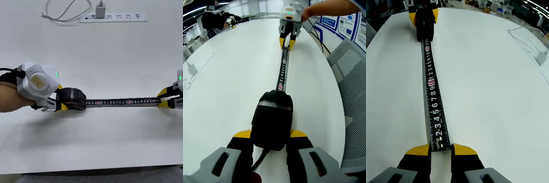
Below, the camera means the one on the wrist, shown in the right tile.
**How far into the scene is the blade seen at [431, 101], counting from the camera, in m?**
approximately 0.141 m

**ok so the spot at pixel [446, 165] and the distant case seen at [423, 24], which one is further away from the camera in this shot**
the distant case seen at [423, 24]

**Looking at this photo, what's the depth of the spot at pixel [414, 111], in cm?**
approximately 13.6 cm

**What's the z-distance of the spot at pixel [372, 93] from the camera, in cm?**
approximately 13.3 cm

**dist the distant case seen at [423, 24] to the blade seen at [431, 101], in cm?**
approximately 18.7 cm

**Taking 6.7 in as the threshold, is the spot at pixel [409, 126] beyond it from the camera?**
no

